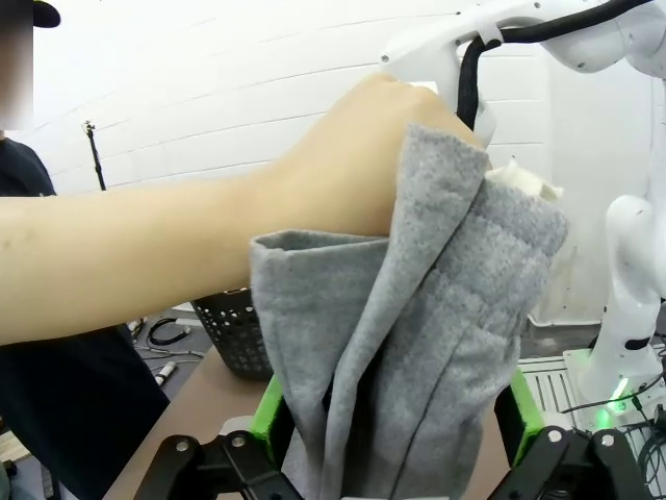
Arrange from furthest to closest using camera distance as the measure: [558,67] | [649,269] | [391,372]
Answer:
[558,67]
[649,269]
[391,372]

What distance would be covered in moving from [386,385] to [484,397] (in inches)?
1.19

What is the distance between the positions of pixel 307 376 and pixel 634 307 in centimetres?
65.2

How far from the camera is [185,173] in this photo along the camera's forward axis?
6.139 ft

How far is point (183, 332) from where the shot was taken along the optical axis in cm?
228.2

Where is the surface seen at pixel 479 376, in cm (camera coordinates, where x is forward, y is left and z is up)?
(9.6, -4.1, -3.4)

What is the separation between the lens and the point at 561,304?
1.667 metres

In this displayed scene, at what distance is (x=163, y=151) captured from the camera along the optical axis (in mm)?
1847

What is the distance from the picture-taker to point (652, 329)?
0.490 metres

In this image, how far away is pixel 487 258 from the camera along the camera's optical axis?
0.091 m

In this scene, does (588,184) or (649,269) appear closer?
(649,269)

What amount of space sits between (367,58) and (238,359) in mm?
1350

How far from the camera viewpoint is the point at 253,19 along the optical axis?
1452 millimetres

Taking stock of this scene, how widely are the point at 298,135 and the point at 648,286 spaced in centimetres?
148.6

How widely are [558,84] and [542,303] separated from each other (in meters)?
1.062

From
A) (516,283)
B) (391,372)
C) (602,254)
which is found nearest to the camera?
(516,283)

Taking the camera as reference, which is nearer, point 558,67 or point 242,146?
point 558,67

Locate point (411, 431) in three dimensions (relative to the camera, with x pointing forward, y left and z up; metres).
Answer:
(0.106, -0.024, -0.055)

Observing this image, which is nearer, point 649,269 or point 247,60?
point 649,269

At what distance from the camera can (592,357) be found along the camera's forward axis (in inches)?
23.94

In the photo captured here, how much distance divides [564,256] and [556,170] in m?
0.428

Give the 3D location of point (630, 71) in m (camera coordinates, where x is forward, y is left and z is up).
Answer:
(1.109, -1.292, 0.797)

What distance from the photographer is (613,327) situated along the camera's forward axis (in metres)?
0.532
